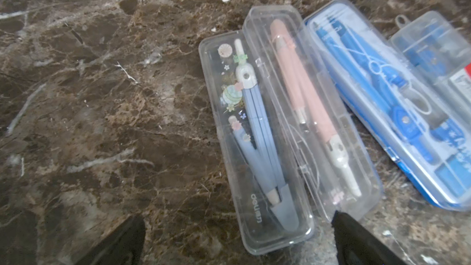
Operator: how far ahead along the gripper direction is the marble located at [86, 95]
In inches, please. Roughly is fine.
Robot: 3 inches.
